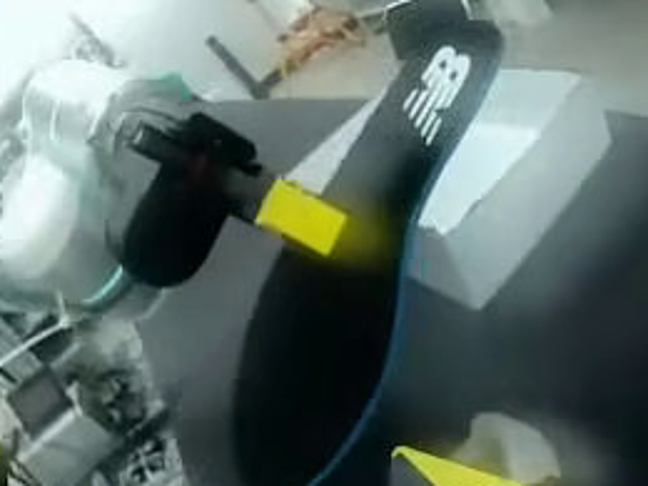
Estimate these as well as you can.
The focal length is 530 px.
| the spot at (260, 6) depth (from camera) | 190.6 inches |
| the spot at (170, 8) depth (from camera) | 176.2 inches |
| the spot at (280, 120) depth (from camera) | 56.1 inches |
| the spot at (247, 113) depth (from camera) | 67.3 inches |
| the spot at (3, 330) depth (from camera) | 75.7 inches |
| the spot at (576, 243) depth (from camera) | 19.7 inches |
